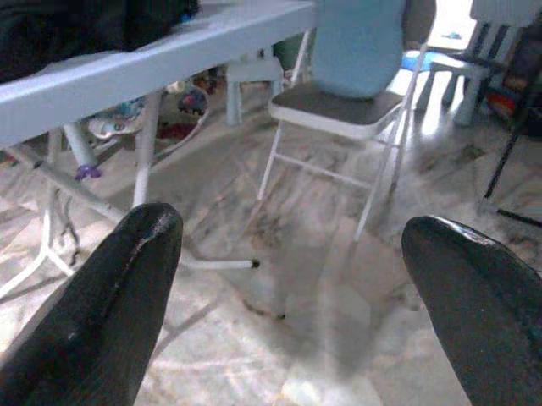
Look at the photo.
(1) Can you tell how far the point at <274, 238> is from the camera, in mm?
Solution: 1141 millimeters
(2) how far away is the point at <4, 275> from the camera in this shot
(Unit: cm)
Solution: 101.7 centimeters
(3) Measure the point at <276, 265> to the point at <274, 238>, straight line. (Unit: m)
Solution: 0.112 meters
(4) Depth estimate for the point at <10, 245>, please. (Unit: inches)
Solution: 43.6 inches
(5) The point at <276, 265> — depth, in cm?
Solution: 105.4 centimeters
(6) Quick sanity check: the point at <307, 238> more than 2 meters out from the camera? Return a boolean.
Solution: False
